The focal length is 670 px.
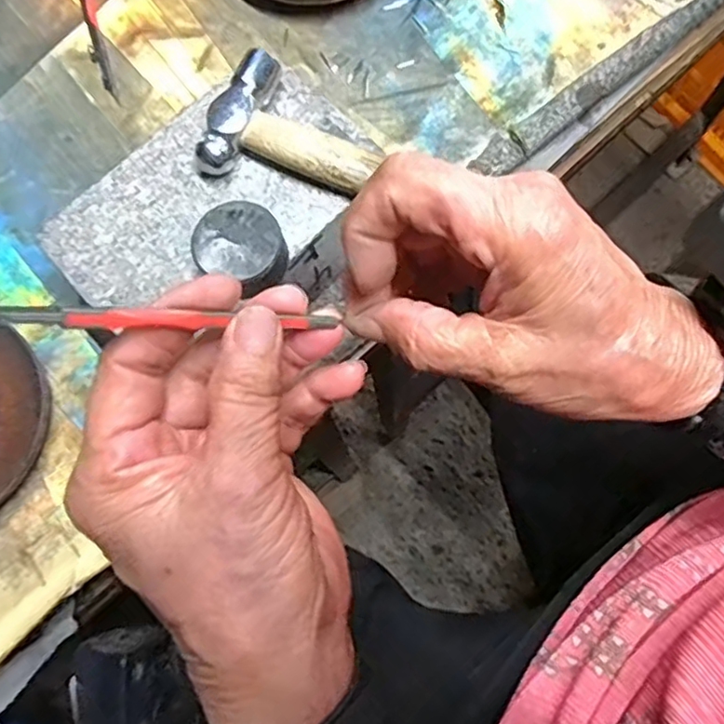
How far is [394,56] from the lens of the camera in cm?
39.4

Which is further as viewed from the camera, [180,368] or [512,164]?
[512,164]

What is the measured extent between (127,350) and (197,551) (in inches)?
2.51

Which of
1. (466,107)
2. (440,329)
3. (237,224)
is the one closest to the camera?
(440,329)

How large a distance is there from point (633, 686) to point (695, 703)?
43 millimetres

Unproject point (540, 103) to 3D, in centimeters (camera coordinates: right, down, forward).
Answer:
(10.5, -15.2, 38.0)

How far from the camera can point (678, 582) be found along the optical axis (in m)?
0.27

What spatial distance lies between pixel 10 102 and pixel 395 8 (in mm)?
238

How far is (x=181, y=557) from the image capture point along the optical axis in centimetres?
18.8

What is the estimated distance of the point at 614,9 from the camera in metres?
0.40

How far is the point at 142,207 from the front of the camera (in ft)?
1.02

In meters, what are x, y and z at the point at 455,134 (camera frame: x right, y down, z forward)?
(0.054, -0.131, 0.376)

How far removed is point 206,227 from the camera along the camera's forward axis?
0.28m

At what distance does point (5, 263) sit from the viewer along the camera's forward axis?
36.7 cm

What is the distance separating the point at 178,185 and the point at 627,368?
0.723ft

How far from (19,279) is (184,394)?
197 millimetres

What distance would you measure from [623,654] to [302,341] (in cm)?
17.7

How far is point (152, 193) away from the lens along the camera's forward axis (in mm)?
313

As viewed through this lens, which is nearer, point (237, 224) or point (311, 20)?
point (237, 224)

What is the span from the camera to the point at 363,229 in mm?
193

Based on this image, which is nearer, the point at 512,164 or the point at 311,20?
the point at 512,164

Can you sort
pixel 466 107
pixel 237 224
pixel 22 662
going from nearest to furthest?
1. pixel 237 224
2. pixel 22 662
3. pixel 466 107

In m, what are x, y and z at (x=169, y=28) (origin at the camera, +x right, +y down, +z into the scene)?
(-0.116, -0.202, 0.399)
